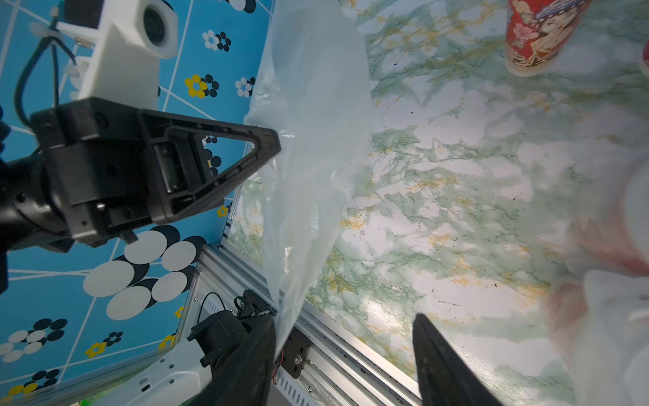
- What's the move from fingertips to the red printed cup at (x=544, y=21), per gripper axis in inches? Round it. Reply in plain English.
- 8 inches right, 5 inches up and 8 inches forward, relative to the hand.
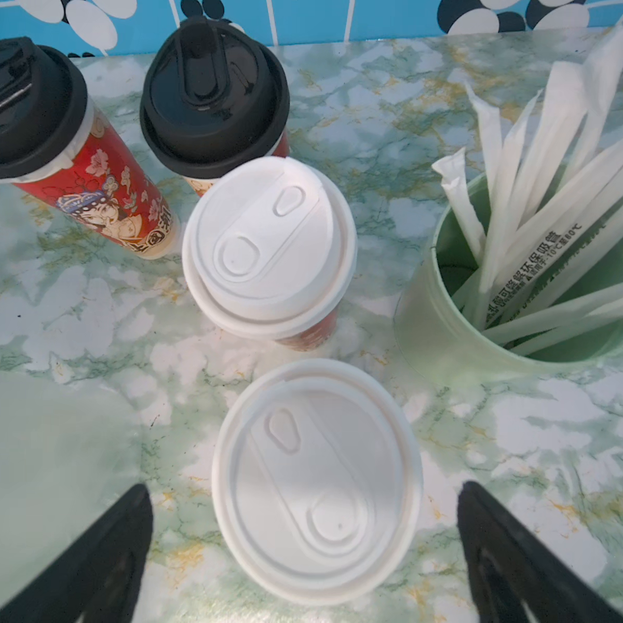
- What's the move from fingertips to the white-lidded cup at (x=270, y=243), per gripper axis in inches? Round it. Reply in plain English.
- 1 inch left, 2 inches up and 4 inches forward, relative to the hand.
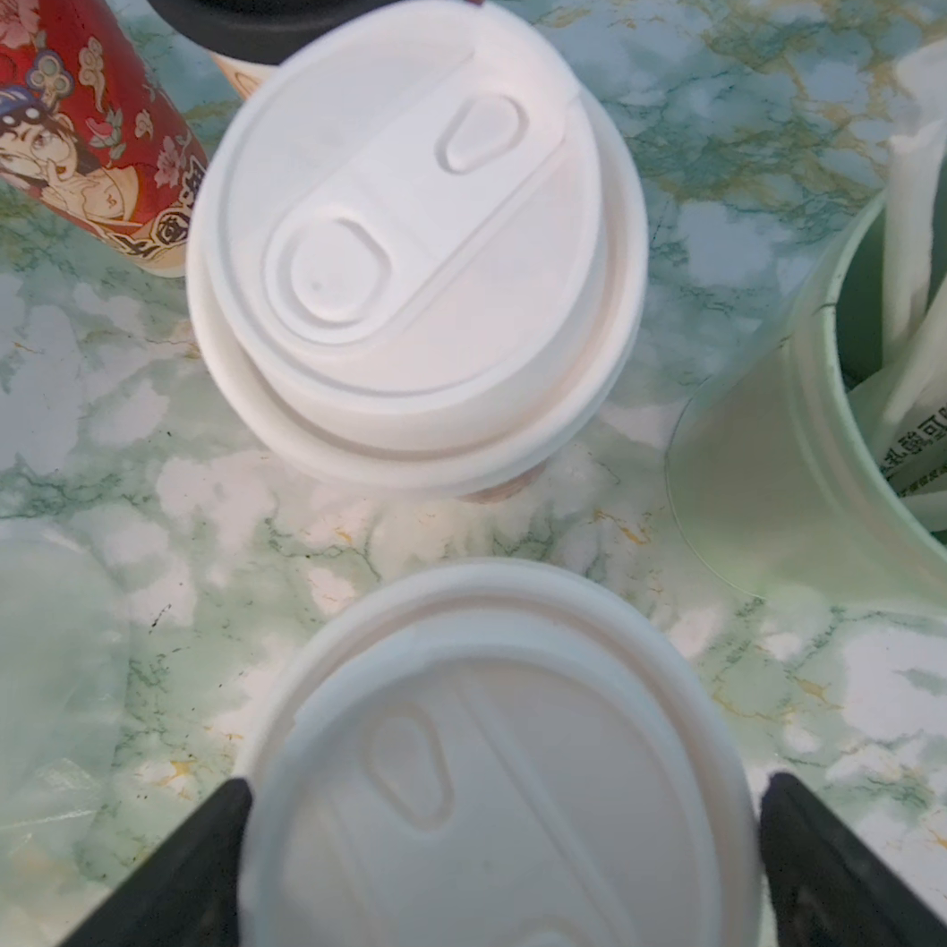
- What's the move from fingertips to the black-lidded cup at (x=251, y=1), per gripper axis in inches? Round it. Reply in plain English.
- 2 inches left, 5 inches up and 4 inches forward, relative to the hand.
